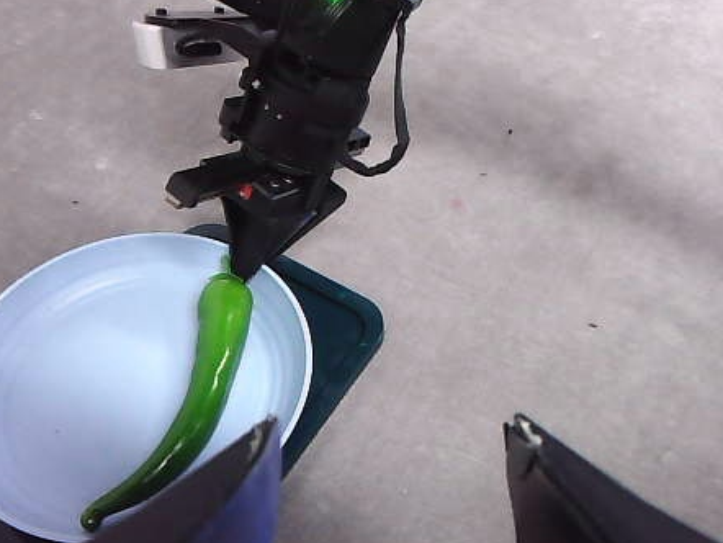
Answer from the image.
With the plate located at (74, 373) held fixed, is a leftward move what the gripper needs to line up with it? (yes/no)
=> yes
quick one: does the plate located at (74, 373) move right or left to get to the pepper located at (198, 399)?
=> right
